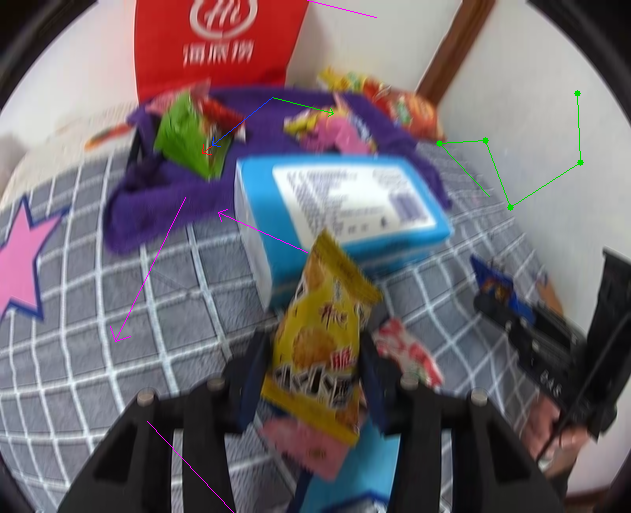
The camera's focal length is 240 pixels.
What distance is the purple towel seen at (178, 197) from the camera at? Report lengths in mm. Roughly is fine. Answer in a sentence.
The purple towel seen at (178, 197) has a depth from the camera of 148 mm.
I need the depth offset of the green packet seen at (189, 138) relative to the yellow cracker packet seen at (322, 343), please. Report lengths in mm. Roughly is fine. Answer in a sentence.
The camera's distance to the green packet seen at (189, 138) is greater than its distance to the yellow cracker packet seen at (322, 343) by 74 mm.
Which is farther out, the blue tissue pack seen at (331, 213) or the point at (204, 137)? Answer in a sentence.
Looking at the blue tissue pack seen at (331, 213) and the point at (204, 137), the one further back is the point at (204, 137).
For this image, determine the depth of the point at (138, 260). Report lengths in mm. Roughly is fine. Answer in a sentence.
The range from the camera to the point at (138, 260) is 150 mm.
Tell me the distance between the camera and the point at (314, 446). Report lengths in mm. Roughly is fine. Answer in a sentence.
From the viewpoint of this photo, the point at (314, 446) is 106 mm away.
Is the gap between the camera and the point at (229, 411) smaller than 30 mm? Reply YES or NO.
NO
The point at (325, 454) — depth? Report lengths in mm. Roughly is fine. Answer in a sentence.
The z-distance from the camera to the point at (325, 454) is 105 mm.
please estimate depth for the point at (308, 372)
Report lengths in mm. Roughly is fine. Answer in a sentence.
The z-distance from the camera to the point at (308, 372) is 95 mm.
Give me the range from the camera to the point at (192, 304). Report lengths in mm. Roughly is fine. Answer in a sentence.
The range from the camera to the point at (192, 304) is 149 mm.
